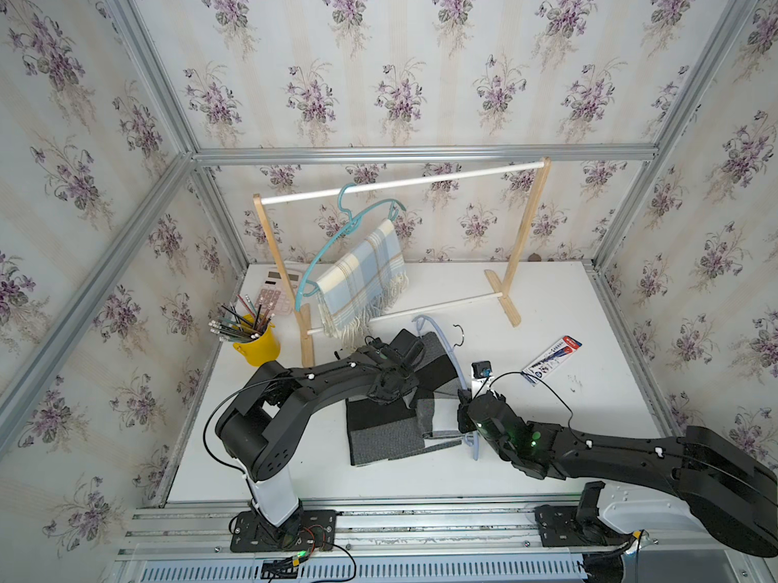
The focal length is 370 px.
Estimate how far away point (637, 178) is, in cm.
103.5
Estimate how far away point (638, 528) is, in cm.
59.0
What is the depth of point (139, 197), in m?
0.809
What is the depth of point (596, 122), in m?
0.936
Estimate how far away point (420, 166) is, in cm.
102.8
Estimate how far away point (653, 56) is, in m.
0.821
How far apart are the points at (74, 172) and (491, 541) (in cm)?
102.4
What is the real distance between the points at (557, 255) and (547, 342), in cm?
37.7
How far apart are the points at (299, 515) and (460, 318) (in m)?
0.633
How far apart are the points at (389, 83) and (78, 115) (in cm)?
60.3
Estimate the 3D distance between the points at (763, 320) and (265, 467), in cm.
92.1
